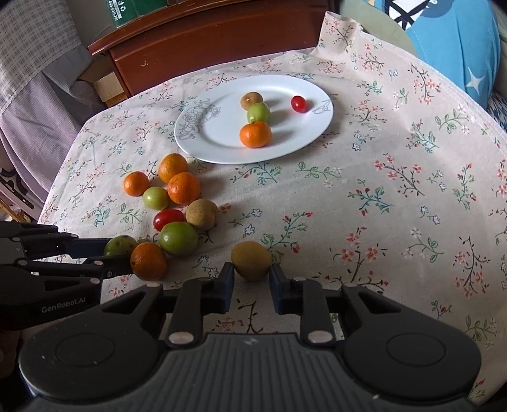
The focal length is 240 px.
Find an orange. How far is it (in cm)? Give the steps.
Location: (183, 188)
Edge pixels: (169, 197), (198, 179)
Size in the image = √((198 - 169)² + (197 - 179)²) = 34 px
Real size ≈ 3.3 cm
Distance from the camera = focal length × real size / size in the image = 240 × 3.3 / 34 = 23.3 cm
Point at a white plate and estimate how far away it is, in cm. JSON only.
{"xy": [206, 129], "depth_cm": 29.0}
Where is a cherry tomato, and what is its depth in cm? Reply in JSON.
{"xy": [166, 216], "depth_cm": 20.6}
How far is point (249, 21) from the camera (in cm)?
32.4
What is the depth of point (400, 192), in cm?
19.1
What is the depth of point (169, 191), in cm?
21.9
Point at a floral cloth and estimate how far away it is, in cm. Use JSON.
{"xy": [393, 203], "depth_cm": 18.6}
